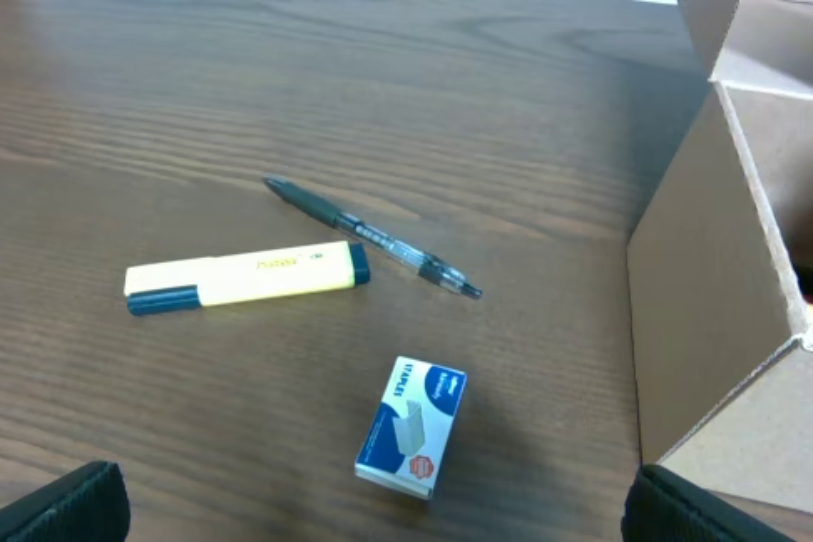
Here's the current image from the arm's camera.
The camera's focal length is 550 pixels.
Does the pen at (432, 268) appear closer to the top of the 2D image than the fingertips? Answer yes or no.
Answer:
Yes.
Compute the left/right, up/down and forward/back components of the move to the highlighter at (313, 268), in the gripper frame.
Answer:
It's 2.8 centimetres to the left, 3.1 centimetres down and 17.6 centimetres forward.
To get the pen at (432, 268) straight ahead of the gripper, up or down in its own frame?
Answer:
For pointing at the pen at (432, 268), the required vertical shift in the gripper's frame is down.
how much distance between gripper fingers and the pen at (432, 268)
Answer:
It measures 19.3 centimetres.
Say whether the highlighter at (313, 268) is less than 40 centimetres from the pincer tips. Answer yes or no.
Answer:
Yes.
